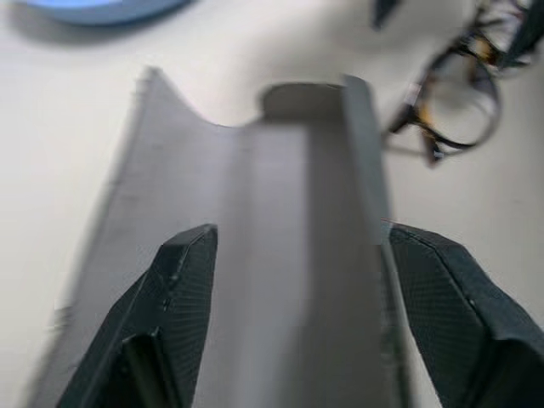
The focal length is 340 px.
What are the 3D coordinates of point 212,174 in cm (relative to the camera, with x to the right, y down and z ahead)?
(-3.1, -1.6, 17.4)

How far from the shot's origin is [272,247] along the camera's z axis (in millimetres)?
150

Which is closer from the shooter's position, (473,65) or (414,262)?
(414,262)

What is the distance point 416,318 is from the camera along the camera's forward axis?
0.273 feet

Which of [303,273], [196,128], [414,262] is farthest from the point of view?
[196,128]

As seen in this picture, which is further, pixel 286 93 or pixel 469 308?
pixel 286 93

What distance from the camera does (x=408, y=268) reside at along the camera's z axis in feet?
0.29

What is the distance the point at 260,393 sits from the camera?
11.6 centimetres

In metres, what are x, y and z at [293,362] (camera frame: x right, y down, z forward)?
(0.008, 0.057, 0.121)

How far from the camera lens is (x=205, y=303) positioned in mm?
86

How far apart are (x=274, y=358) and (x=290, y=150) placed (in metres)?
0.10

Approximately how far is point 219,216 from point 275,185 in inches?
1.23

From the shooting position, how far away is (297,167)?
0.557 feet

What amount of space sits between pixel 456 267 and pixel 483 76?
15.9cm

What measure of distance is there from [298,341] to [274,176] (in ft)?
0.26

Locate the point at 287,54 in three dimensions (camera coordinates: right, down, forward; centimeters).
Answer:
(1.0, -9.5, 21.1)

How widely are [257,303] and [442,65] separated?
164 mm

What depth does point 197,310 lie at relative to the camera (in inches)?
3.06

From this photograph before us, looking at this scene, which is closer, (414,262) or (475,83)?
(414,262)

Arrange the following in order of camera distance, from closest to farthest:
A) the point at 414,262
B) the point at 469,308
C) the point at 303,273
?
the point at 469,308 < the point at 414,262 < the point at 303,273

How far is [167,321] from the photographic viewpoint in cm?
6.1

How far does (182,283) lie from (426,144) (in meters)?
0.14

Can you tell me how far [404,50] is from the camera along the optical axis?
196mm
